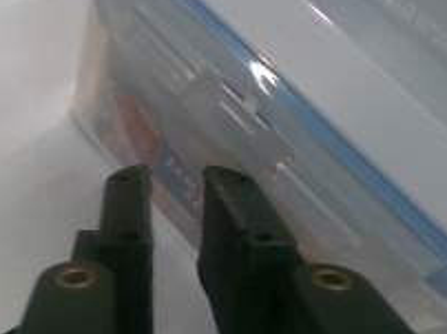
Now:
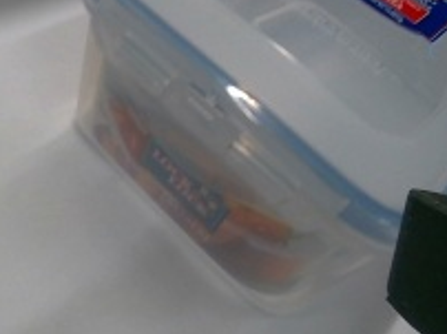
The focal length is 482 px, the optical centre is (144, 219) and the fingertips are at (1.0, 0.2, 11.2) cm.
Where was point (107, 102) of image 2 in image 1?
[111, 93]
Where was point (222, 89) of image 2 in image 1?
[265, 89]
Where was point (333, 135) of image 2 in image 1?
[414, 159]
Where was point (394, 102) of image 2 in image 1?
out of view
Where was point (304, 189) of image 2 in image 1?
[376, 235]
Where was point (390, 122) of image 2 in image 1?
out of view
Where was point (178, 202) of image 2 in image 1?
[195, 221]
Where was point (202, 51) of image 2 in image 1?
[240, 35]
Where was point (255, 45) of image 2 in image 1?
[307, 24]
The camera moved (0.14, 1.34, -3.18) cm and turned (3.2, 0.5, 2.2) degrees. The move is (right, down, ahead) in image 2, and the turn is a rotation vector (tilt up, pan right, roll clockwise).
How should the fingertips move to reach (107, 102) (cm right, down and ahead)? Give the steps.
In image 1: (111, 93)
Lens distortion: small
Without the rotation = (111, 93) rotated by (-3.2, -0.5, -2.2) degrees = (103, 123)
Disparity in y = 123 - 102 = 21 px
Pixels from centre = 123 - 219 = -96 px
Depth = (focal length × move down - pixels from centre × move ahead) / disparity = (482 × 1.34 - (-96) × (-3.18)) / 21 = (645.88 - 305.28) / 21 = 340.6 / 21 = 16.2 cm
Right of the camera = (x - centre x) × depth / focal length = (107 - 144) × 16.2 / 482 = -1.2 cm
Down from the camera = (y - centre y) × depth / focal length = (102 - 219) × 16.2 / 482 = -3.9 cm
Offset = (right, down, depth) - fingertips = (-1.2, -3.9, 16.2) - (1.0, 0.2, 11.2) = (-2.2, -4.1, 5.0) cm
Between the fingers? no
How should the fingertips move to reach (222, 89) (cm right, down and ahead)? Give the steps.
In image 1: (265, 89)
Lens distortion: small
Without the rotation = (265, 89) rotated by (-3.2, -0.5, -2.2) degrees = (254, 113)
Disparity in x = 254 - 222 = 32 px
Pixels from centre = 254 - 144 = 110 px
Depth = (focal length × move right - pixels from centre × move ahead) / disparity = (482 × 0.14 - 110 × (-3.18)) / 32 = (67.48 - (-349.8)) / 32 = 417.28 / 32 = 13.0 cm
Right of the camera = (x - centre x) × depth / focal length = (222 - 144) × 13.0 / 482 = 2.1 cm
Down from the camera = (y - centre y) × depth / focal length = (89 - 219) × 13.0 / 482 = -3.5 cm
Offset = (right, down, depth) - fingertips = (2.1, -3.5, 13.0) - (1.0, 0.2, 11.2) = (1.1, -3.7, 1.8) cm
Between the fingers? no
